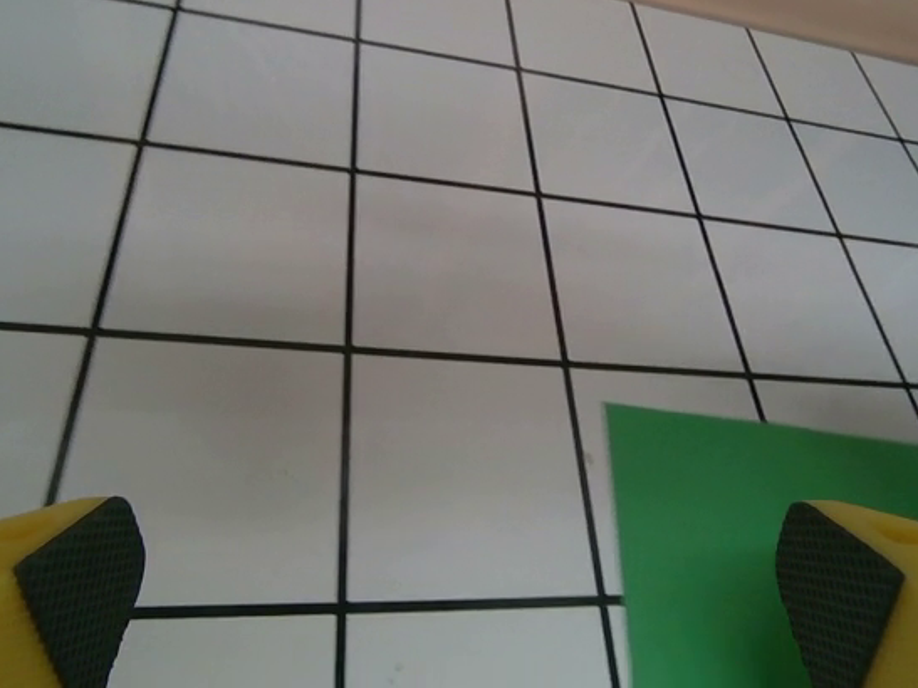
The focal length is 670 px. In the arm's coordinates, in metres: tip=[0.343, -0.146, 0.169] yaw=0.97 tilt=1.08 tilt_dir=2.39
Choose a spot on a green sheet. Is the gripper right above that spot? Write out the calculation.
Green sheet: at (705, 485)
Spot straight below the gripper: (324, 650)
Error right in the picture ≈ 0.158 m
Error up in the picture ≈ 0.068 m
Picture right, in the arm's axes = (cos(yaw), sin(yaw)) = (cos(0.97), sin(0.97)) = (0.565, 0.825)
Picture up, in the arm's axes = (-sin(yaw), cos(yaw)) = (-0.825, 0.565)
Move = error right × picture right + error up × picture up = 0.158 × (0.565, 0.825) + 0.068 × (-0.825, 0.565) = (0.033, 0.169) m
New position = tip + move = (0.343, -0.146) + (0.033, 0.169) = (0.376, 0.023) m
Distance to move = √(0.033² + 0.169²) = 0.172 m
Lined up (within 0.02 m)? 0.172 ≥ 0.02, so no
